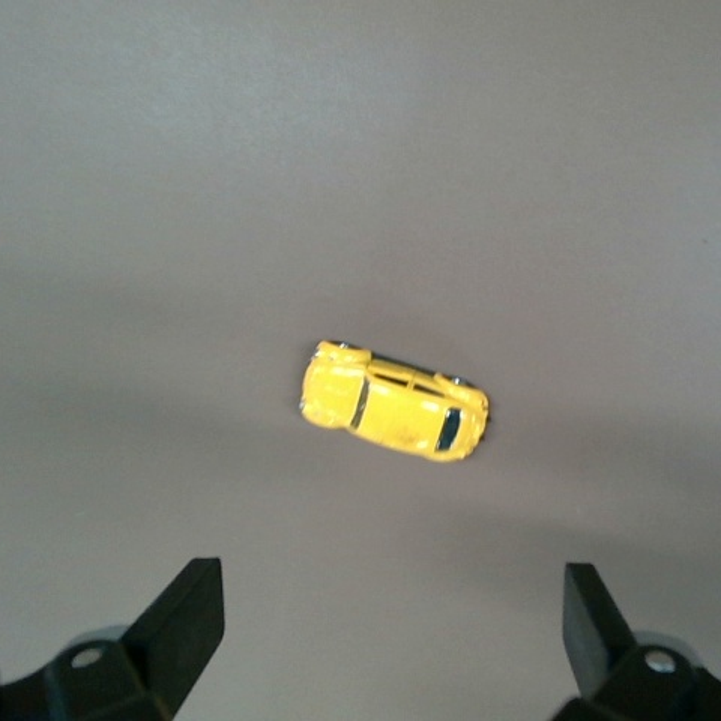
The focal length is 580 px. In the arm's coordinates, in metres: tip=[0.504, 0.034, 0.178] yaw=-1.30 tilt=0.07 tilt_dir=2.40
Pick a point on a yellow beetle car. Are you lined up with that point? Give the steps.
Yellow beetle car: at (400, 406)
Going straight down, the gripper lands at: (432, 426)
Offset right in the image ≈ -0.016 m
Offset up in the image ≈ 0.012 m
Image right, in the arm's axes = (cos(yaw), sin(yaw)) = (cos(-1.30), sin(-1.30)) = (0.267, -0.964)
Image up, in the arm's axes = (-sin(yaw), cos(yaw)) = (0.964, 0.267)
Move = offset right × image right + offset up × image up = -0.016 × (0.267, -0.964) + 0.012 × (0.964, 0.267) = (0.007, 0.019) m
Target = tip + move = (0.504, 0.034) + (0.007, 0.019) = (0.511, 0.053) m
Distance to move = √(0.007² + 0.019²) = 0.02025 m
Lined up (within 0.02 m)? 0.02025 ≥ 0.02, so no
